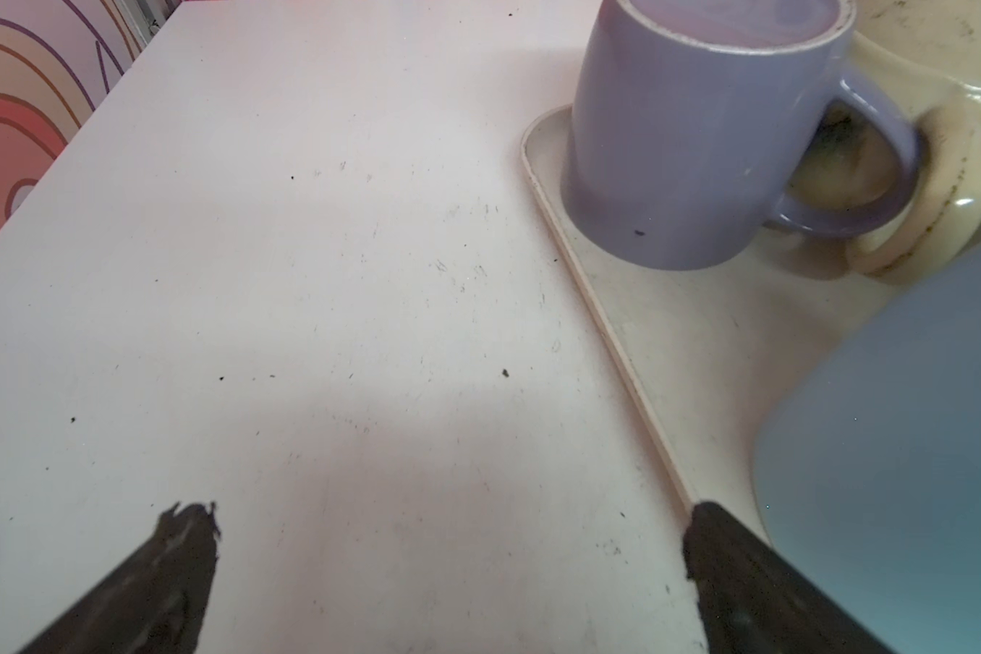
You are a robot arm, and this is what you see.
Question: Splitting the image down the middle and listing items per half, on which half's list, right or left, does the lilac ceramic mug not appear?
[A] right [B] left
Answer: B

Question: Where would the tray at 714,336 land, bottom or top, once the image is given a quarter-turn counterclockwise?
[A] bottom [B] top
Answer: B

